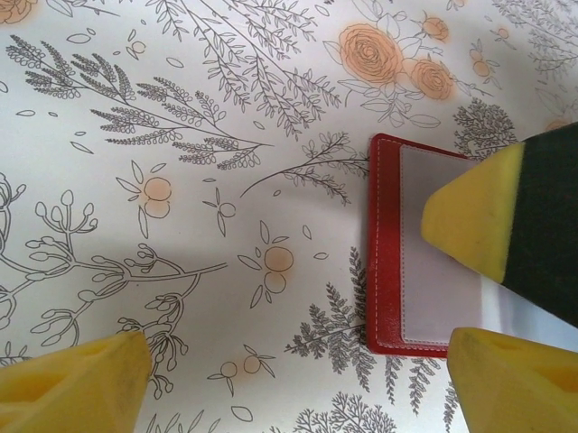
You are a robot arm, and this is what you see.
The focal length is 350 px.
For this image, determine the depth of the card holder at pixel column 386, row 271. I need it in inches.
Answer:
6.2
Please determine how far apart the card holder at pixel column 386, row 271 and pixel column 231, row 345 are. I need it in inches.
Answer:
2.9
Looking from the camera, how much further away is pixel column 302, row 41 than pixel column 138, row 83 (inches)?
Answer:
1.3
